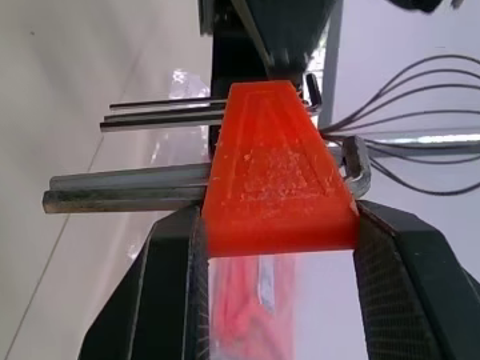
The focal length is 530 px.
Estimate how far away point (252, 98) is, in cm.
11.3
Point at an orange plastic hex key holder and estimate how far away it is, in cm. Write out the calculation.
Location: (278, 198)
Edges: (211, 171), (334, 163)
Size in pixels = √((334 - 211)² + (171 - 163)²) = 123 px
Real size ≈ 2.4 cm
Depth = focal length · real size / size in pixels = 530 · 2.4 / 123 = 10.3 cm
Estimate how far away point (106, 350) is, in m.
0.064
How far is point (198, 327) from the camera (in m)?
0.067
